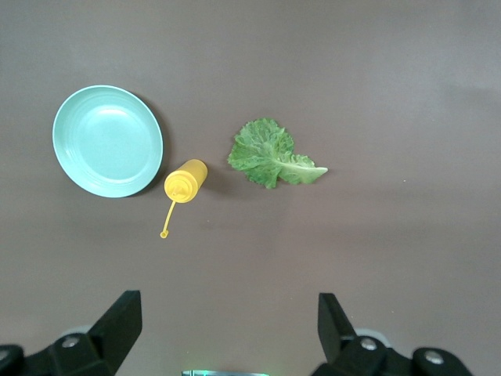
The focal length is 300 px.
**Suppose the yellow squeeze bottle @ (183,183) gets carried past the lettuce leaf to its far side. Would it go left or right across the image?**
right

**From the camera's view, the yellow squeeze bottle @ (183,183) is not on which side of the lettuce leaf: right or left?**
right

